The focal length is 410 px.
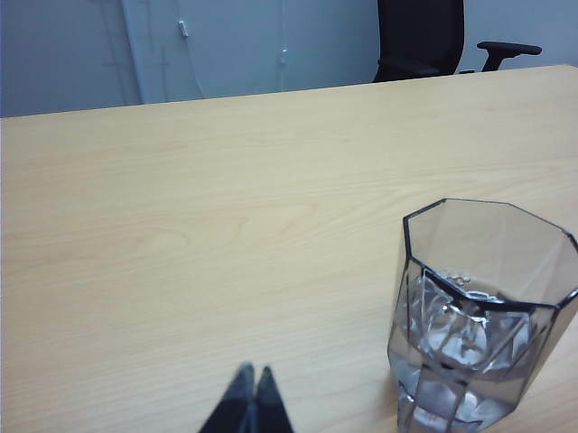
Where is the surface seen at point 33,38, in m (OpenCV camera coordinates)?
(-0.972, -0.664, 1.516)

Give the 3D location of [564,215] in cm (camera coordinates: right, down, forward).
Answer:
(25.4, -0.2, 39.2)

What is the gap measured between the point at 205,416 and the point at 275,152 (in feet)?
1.114

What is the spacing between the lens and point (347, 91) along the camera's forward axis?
0.715 meters

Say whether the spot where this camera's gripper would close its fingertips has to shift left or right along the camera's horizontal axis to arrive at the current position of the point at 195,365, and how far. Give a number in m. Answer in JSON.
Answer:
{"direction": "left", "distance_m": 0.053}

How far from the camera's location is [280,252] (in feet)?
1.134

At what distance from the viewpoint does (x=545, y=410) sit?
228 mm

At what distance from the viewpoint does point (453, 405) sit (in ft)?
0.645

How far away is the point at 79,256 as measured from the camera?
13.44 inches

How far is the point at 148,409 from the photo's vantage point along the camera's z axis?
23.1 centimetres

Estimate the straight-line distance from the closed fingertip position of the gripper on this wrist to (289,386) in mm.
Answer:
160

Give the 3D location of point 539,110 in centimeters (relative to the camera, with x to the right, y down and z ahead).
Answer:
(37.2, -16.5, 63.2)

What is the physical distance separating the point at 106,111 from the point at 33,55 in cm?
123.3

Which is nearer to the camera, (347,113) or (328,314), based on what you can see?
(328,314)

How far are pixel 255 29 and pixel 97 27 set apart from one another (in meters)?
0.608

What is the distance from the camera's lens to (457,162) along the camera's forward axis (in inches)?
19.04

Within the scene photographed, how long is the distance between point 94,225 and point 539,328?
358 millimetres

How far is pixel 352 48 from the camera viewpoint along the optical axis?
1.891 meters

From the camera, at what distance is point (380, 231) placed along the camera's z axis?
1.213 ft

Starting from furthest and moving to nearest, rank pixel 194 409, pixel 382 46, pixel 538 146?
pixel 382 46, pixel 538 146, pixel 194 409

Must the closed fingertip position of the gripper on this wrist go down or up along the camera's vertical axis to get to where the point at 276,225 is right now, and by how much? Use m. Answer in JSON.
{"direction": "up", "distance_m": 0.030}

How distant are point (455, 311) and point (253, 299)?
0.170 m

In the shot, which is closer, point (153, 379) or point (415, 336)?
point (415, 336)

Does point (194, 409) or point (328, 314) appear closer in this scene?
point (194, 409)

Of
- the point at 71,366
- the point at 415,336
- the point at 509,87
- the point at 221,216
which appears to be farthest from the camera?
the point at 509,87

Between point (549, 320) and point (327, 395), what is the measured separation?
0.128m

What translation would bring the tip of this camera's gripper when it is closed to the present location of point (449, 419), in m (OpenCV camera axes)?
(0.085, 0.062, 0.109)
